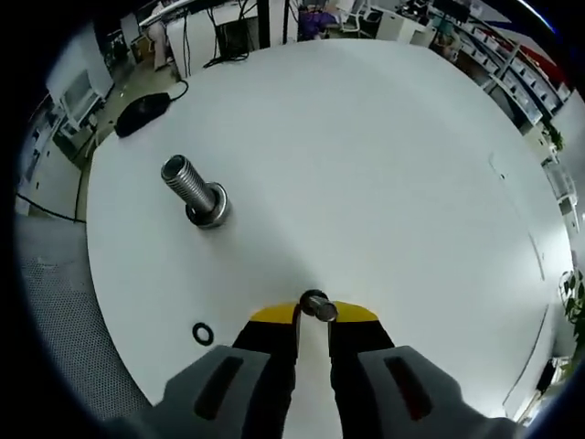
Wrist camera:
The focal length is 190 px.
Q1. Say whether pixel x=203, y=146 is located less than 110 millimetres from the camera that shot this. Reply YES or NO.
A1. NO

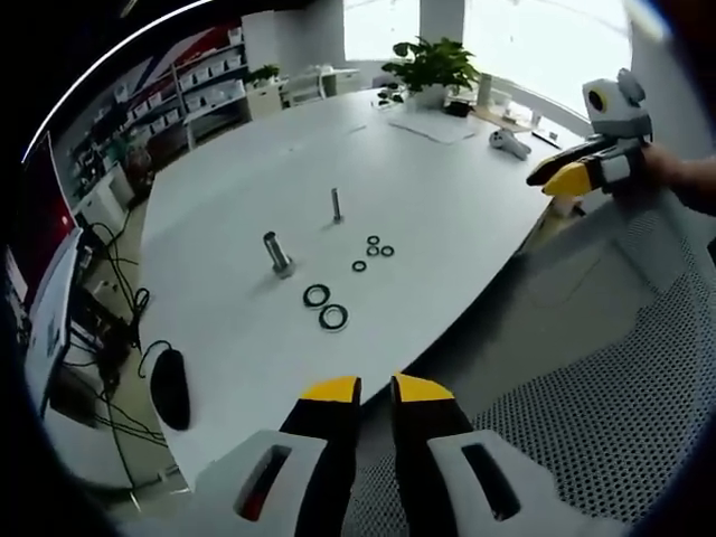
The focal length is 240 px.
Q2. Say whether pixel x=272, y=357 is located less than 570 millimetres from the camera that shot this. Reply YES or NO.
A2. YES

